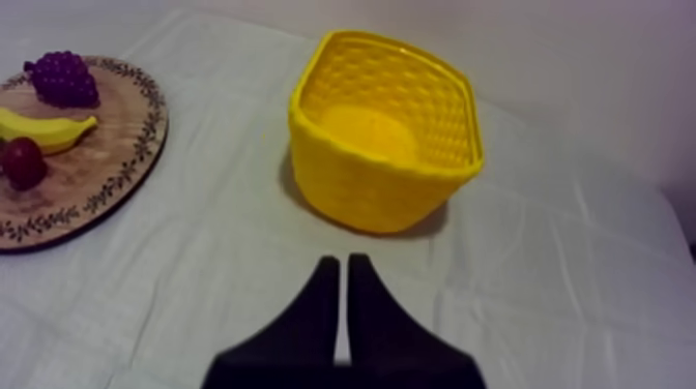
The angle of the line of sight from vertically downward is 42 deg.
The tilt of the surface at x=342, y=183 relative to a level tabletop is 81 deg.
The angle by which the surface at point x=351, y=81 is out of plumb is 8 deg.
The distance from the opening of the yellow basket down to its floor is 10.6 cm.
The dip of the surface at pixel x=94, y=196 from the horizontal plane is 8 deg.
